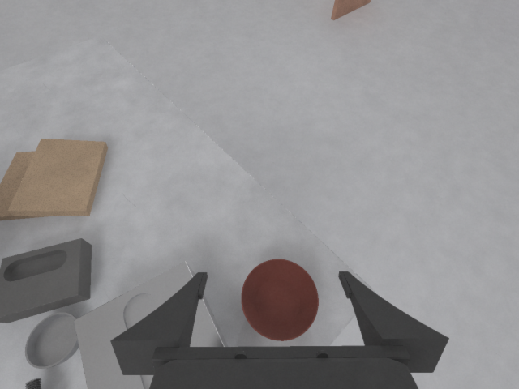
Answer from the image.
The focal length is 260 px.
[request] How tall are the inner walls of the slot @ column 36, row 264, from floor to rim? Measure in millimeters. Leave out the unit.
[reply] 10
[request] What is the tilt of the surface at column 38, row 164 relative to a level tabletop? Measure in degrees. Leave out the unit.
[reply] 11
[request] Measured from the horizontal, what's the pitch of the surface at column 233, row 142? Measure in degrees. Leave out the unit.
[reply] 0
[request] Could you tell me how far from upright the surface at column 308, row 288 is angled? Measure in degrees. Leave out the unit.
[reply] 27
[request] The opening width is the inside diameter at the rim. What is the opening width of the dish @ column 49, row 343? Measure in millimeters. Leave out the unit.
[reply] 47
